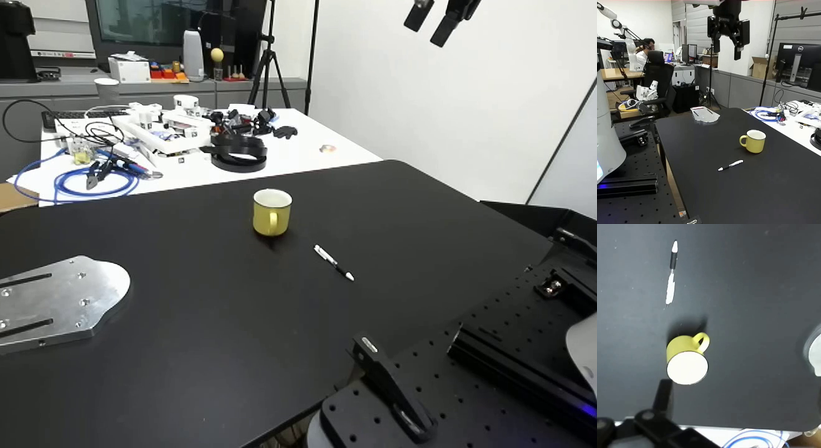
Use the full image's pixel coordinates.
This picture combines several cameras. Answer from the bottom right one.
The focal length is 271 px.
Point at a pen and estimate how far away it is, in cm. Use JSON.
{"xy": [671, 279], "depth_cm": 58.2}
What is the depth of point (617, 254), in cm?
53.8
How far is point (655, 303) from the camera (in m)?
0.606
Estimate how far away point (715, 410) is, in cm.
83.0
